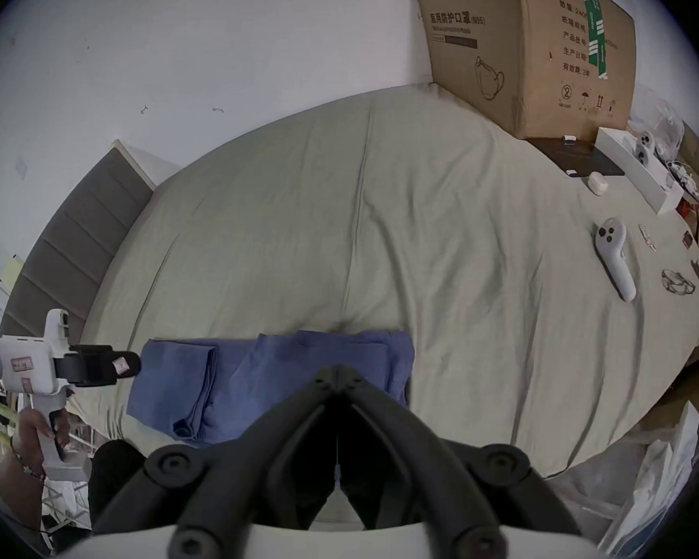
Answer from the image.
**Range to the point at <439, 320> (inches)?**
10.0 inches.

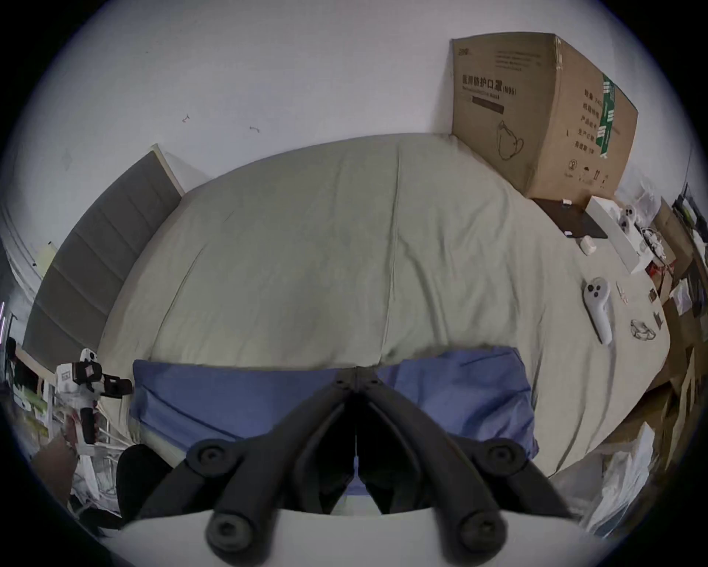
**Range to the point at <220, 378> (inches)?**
10.3 inches.

